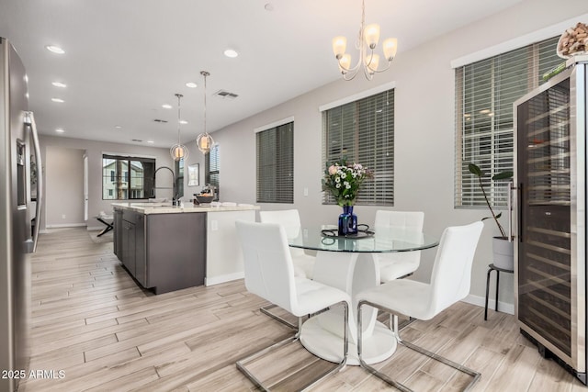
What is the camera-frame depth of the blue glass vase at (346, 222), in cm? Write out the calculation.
Edges: (347, 205), (348, 235)
Physical span parallel to the image plane: about 23.6 cm
Span in pixels = sqrt((348 - 347)^2 + (235 - 205)^2) = 30 px
Focal length: about 290 px
Distance = focal length * physical span / span in pixels = 290 * 23.6 / 30 = 228.1 cm
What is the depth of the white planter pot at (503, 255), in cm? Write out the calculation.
Edges: (503, 237), (503, 269)
Physical span parallel to the image plane: about 27.0 cm
Span in pixels = 269 - 237 = 32 px
Distance = focal length * physical span / span in pixels = 290 * 27.0 / 32 = 244.7 cm
